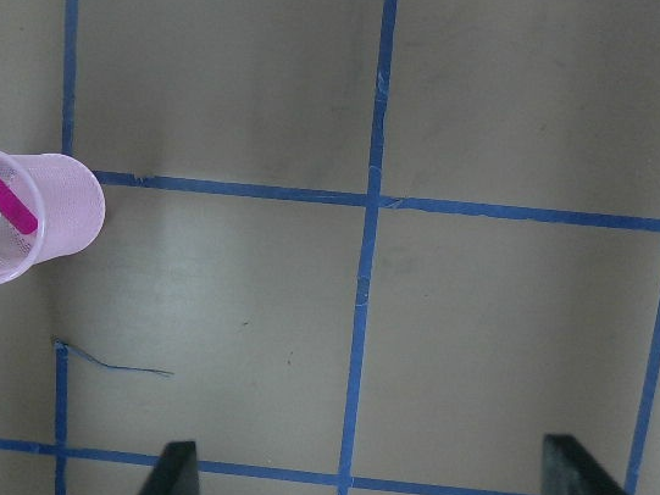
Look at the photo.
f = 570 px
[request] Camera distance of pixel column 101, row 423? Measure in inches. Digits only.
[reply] 19.2
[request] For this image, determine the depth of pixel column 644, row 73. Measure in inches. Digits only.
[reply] 16.7
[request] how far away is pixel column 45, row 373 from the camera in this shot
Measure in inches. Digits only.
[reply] 19.0
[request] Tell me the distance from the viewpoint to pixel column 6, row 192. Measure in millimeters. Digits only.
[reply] 383
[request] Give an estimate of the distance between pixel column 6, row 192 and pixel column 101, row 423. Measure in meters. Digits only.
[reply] 0.218
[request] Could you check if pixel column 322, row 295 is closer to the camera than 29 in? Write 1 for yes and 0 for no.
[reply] 1
